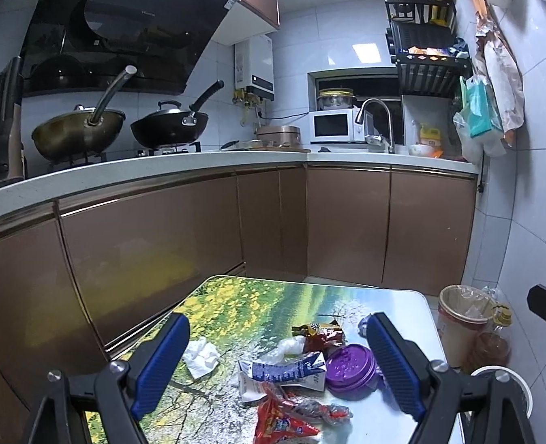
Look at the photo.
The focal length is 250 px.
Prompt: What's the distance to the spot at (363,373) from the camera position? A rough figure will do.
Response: 271 millimeters

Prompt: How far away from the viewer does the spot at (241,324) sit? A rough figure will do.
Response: 466 millimeters

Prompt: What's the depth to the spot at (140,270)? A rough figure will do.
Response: 505 millimeters

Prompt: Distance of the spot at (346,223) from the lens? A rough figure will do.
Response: 1252 millimeters

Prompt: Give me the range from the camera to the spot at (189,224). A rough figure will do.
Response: 637 millimeters

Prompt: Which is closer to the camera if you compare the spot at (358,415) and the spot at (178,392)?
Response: the spot at (358,415)

